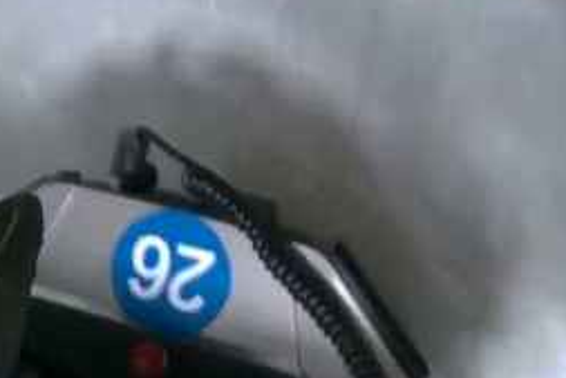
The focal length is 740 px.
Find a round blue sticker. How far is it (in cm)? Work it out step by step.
Location: (168, 256)
Endpoints: (172, 211), (172, 334)
Size in pixels = 334 − 211 = 123 px
Actual size ≈ 9.5 cm
Depth = focal length × actual size ÷ size in pixels = 740 × 9.5 ÷ 123 = 57.2 cm
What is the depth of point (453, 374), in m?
0.759
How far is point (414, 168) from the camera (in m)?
0.751
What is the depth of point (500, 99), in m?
0.725
